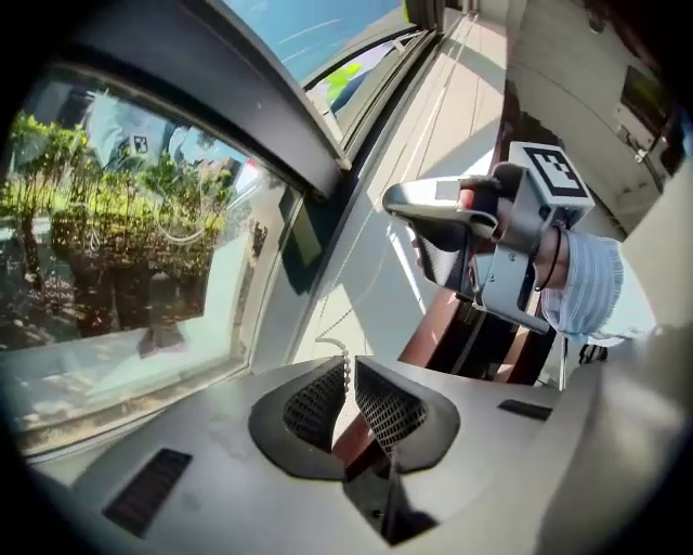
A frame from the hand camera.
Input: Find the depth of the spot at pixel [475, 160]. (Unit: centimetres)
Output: It's 26.5 centimeters away.
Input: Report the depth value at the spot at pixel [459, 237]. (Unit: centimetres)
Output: Close to 13.7 centimeters.
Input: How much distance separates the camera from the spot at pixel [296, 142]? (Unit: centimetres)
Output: 19.4 centimeters, roughly.
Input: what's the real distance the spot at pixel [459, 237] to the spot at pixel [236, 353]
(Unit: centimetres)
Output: It comes to 65.9 centimeters.
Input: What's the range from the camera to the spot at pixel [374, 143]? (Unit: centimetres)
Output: Around 30.4 centimeters.
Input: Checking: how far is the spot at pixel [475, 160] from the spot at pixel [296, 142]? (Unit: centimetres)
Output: Roughly 37.1 centimeters in a straight line.
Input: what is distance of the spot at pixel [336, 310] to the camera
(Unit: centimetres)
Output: Roughly 37.7 centimeters from the viewpoint.
